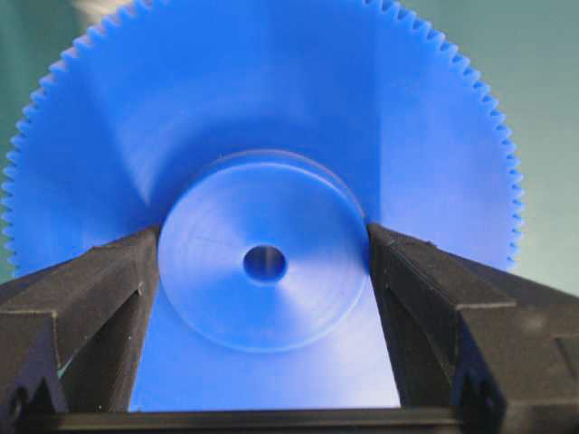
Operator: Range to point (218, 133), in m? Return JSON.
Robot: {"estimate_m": 0.160}
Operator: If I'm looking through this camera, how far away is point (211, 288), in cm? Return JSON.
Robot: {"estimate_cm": 16.0}
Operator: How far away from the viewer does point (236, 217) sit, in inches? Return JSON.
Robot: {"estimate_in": 6.0}
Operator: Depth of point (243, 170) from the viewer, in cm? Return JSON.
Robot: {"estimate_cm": 14.9}
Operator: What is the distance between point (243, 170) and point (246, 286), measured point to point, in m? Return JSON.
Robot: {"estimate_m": 0.034}
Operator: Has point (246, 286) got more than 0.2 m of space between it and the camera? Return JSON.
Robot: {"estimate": false}
